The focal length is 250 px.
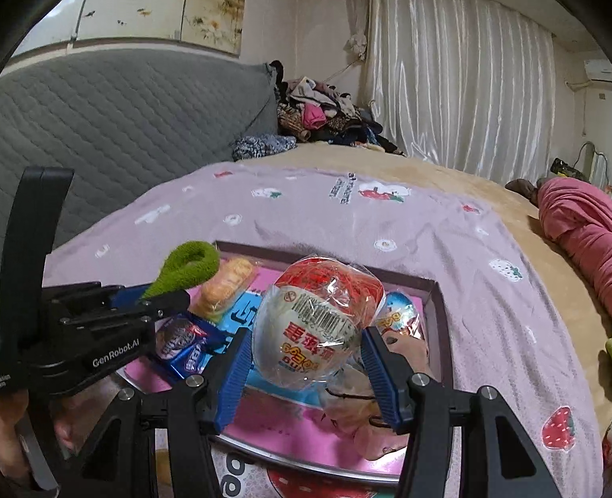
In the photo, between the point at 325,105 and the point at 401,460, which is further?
the point at 325,105

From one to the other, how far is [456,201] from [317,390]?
26.05 inches

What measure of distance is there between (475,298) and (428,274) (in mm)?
78

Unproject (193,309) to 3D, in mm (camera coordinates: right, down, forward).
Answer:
(-126, 66, 248)

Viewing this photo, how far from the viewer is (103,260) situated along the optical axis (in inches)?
12.65

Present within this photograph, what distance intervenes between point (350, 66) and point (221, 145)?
6.042 feet

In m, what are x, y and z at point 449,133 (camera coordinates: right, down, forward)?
(1.352, -1.135, 1.862)

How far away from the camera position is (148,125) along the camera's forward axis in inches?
24.67

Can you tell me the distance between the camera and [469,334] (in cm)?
22.3

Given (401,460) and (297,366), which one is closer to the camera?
(297,366)

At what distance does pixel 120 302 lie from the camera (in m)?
0.15

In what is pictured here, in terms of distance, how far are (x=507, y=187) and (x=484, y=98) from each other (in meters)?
1.27

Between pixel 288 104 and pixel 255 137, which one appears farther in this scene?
pixel 288 104

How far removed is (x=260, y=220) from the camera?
0.43 metres

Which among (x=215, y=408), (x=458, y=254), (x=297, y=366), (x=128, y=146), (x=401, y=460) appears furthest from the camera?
(x=128, y=146)

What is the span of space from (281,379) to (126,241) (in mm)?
439

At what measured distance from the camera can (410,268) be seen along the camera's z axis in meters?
0.32

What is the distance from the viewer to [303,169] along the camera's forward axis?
2.459 feet

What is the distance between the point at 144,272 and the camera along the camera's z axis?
0.31m

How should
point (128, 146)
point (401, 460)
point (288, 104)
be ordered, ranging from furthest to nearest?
point (288, 104) → point (128, 146) → point (401, 460)

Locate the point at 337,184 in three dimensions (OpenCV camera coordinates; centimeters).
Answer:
(8.3, -17.1, 63.4)

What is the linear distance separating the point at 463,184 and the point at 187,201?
1.03m

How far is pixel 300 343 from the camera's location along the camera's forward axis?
0.312 ft
